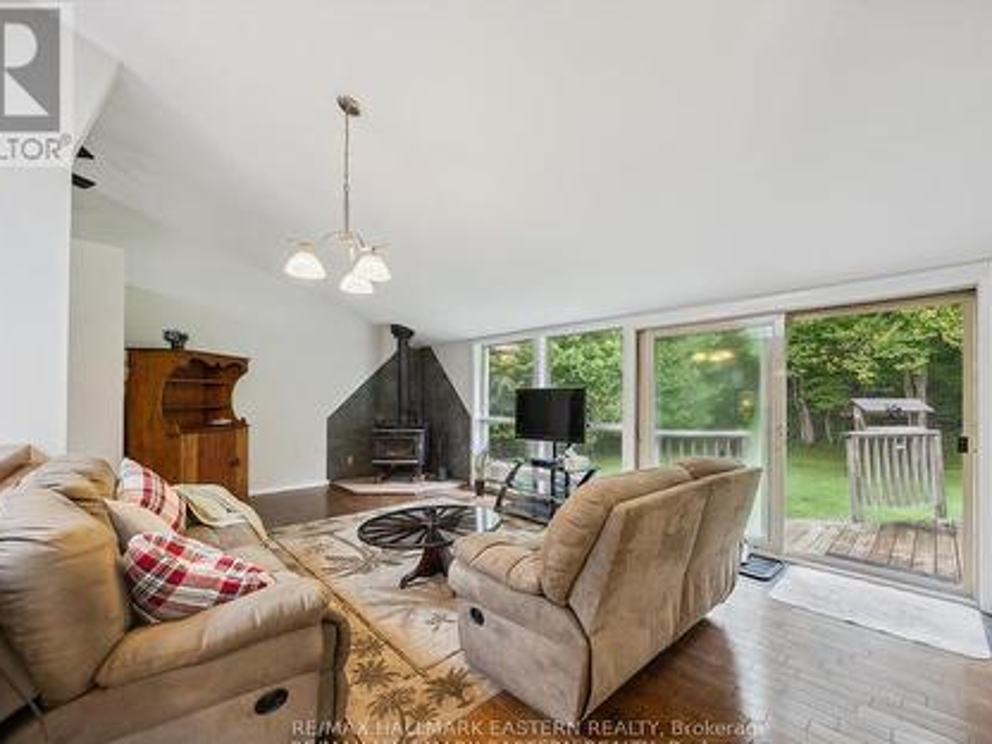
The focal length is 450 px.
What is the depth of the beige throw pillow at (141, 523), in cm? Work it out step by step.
Opposite edges: (121, 552), (177, 533)
Physical size ≈ 20.4 cm
Size in the image = sqrt((177 - 121)^2 + (552 - 533)^2) = 59 px
Depth = focal length * physical size / size in the image = 450 * 20.4 / 59 = 155.6 cm
